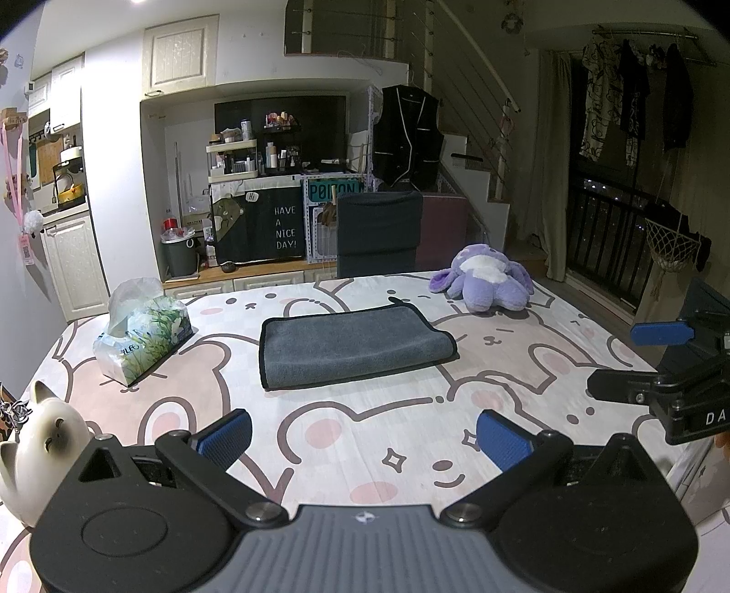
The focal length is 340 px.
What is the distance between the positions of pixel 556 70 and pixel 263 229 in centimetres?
293.6

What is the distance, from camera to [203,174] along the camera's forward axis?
210.6 centimetres

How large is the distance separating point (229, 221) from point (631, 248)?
3.057m

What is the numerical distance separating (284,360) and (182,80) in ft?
6.446

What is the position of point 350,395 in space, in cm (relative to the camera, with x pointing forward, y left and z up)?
(45.9, 1.8, -8.5)

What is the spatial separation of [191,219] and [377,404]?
2.394 m

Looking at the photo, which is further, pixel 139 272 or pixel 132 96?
pixel 139 272

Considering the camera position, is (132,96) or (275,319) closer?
(275,319)

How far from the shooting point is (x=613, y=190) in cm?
209.1

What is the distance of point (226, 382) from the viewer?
47.3 cm

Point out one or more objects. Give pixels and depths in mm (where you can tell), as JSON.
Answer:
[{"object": "purple plush toy", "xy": [483, 278], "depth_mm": 662}, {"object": "tissue pack", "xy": [141, 335], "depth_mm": 456}, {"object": "dark chair", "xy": [378, 240], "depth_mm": 1403}, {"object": "bear-print cloth", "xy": [365, 424], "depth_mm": 414}, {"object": "white cat figurine", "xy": [41, 438]}, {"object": "grey towel", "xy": [351, 346], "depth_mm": 539}]

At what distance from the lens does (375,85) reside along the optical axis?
1697 mm

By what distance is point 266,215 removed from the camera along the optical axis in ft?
6.762

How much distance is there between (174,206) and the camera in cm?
210.9

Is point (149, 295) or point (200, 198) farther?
point (200, 198)

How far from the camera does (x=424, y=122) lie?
186.9 cm

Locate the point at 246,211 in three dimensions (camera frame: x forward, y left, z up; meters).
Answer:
(2.016, 0.760, 0.788)

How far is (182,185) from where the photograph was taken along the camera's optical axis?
6.837ft
